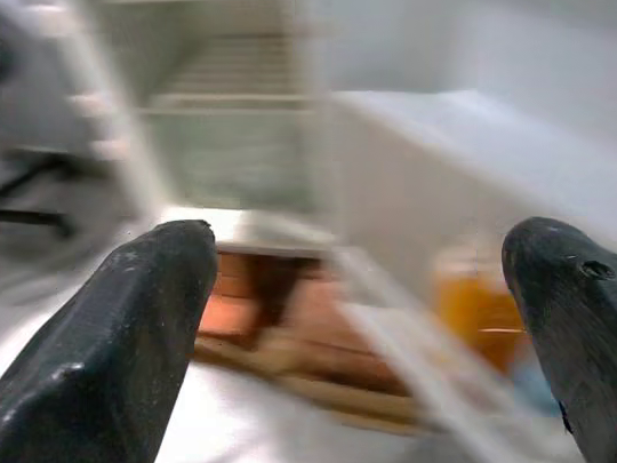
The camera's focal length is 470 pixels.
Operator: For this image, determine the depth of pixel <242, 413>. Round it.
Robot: Depth: 0.87 m.
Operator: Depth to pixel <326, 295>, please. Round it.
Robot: Around 0.82 m.
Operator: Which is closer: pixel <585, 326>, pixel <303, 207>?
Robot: Looks like pixel <585, 326>.
